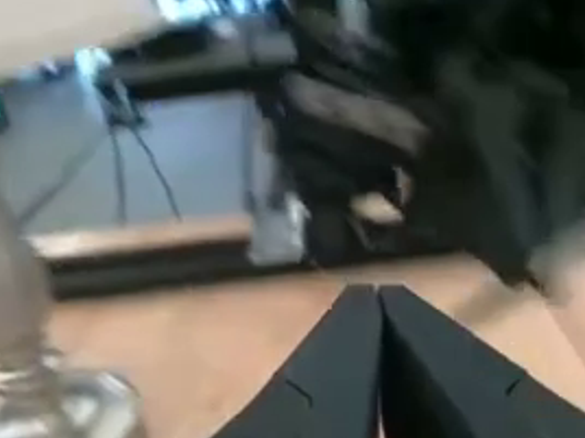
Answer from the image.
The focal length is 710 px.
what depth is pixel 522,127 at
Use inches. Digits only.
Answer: 9.6
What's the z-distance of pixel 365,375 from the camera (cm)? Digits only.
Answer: 7.5
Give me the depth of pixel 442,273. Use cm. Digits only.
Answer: 67.0
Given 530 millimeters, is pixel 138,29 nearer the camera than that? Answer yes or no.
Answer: yes
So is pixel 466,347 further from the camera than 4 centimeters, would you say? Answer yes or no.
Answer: yes
